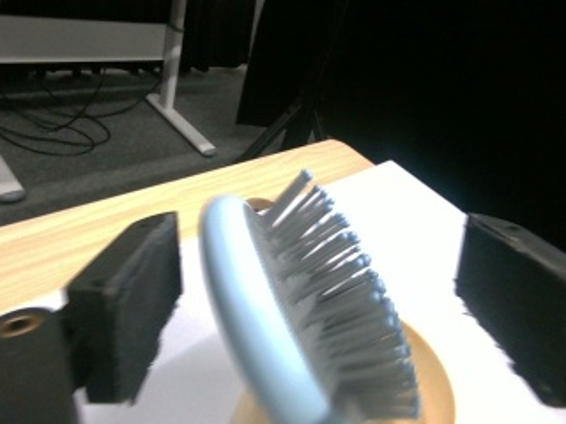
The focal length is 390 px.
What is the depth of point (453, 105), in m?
1.238
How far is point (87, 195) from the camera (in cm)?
125.0
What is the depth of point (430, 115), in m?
1.306
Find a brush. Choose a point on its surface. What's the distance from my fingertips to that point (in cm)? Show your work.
Where the fingertips would meet: at (319, 237), depth: about 11.4 cm
Brush: at (310, 324), depth: about 8.6 cm
Forward = object depth - fingertip depth = 8.6 - 11.4 = -2.8 cm
Right of the fingertips: about -0.4 cm
Down from the fingertips: about 1.8 cm
Distance = sqrt(forward^2 + right^2 + down^2) = sqrt((-2.8)^2 + (-0.4)^2 + 1.8^2) = 3.4 cm
